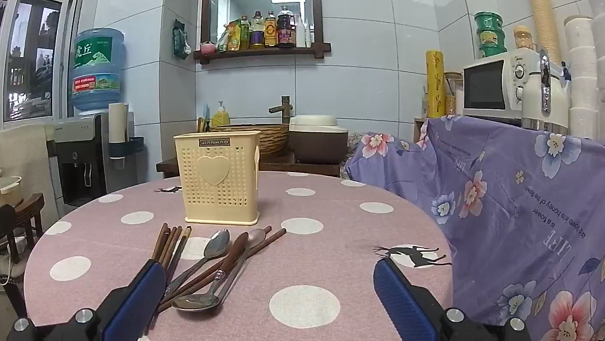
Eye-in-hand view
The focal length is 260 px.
Would you mind estimating how wide the cream perforated utensil holder at pixel column 217, row 164 is, in inches? Format: JSON
Answer:
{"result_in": 5.3}
What's the depth of the purple floral cloth at pixel column 471, row 189 in this frame, in inches? Format: JSON
Answer:
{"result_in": 26.3}
I'd like the distance from the camera to the cream perforated utensil holder at pixel column 217, row 164. Give it in inches. Format: JSON
Answer:
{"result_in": 16.5}
